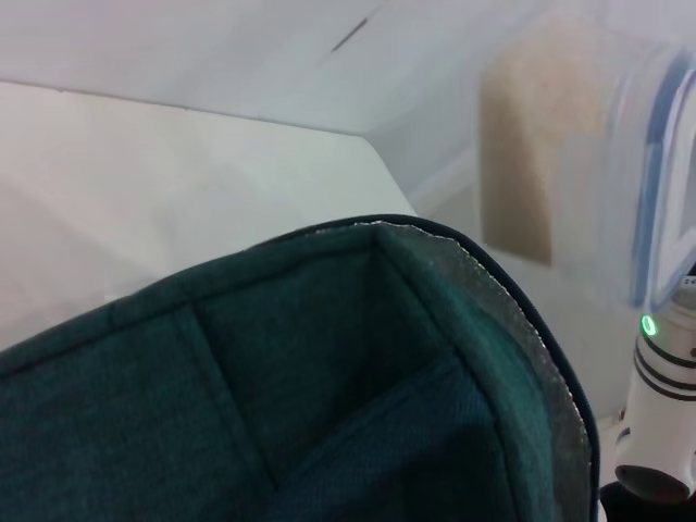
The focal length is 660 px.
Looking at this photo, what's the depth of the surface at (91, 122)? around 47.0 centimeters
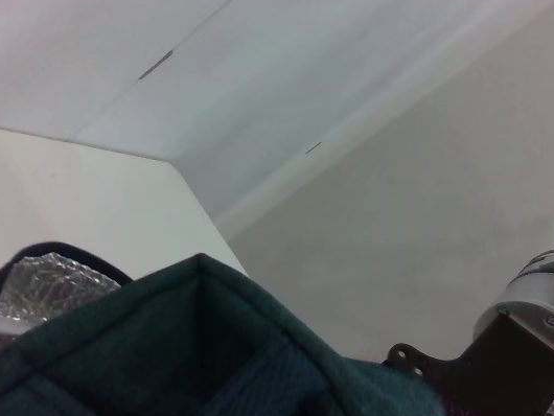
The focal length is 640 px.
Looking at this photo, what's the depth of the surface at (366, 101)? around 119.2 centimeters
